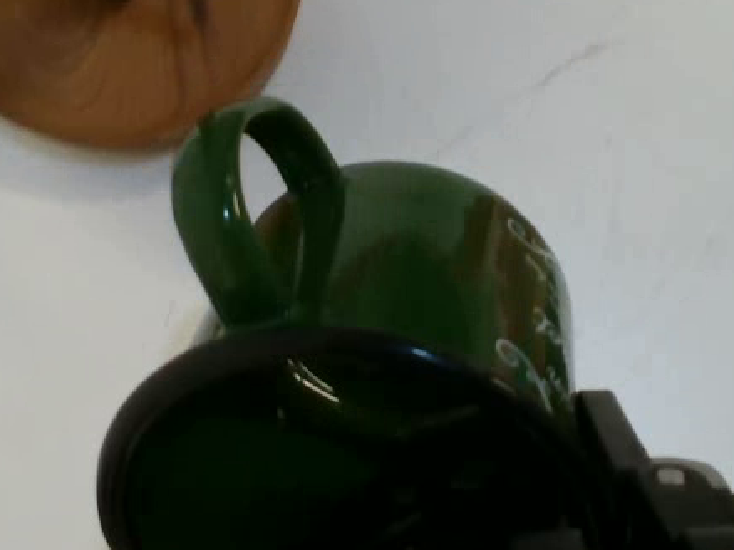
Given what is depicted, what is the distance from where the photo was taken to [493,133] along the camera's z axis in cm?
40.0

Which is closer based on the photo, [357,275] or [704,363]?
[357,275]

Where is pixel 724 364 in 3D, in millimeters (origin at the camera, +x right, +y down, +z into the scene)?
(136, 34, 384)

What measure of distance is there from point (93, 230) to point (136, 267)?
22 millimetres

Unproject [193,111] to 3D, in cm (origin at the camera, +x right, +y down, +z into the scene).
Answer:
(-6.7, -6.3, 39.2)

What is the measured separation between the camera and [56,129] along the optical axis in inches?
15.26

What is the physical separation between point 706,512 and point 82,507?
29.5 centimetres

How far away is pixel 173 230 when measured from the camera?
1.291 ft

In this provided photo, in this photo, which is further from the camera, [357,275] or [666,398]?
[666,398]

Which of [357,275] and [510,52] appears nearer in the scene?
[357,275]

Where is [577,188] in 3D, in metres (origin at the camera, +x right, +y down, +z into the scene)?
(0.082, -0.034, 0.396)

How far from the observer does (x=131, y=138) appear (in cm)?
39.0

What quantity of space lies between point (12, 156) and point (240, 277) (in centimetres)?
28.2

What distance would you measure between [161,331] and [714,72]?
0.240 metres

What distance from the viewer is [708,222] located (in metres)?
0.394

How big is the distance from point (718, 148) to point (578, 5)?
8.0 centimetres

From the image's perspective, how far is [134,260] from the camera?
1.284 feet

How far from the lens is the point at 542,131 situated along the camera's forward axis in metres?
0.400

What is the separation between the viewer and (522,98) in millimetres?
402

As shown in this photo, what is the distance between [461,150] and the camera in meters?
0.399

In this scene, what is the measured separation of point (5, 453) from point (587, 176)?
0.244 metres
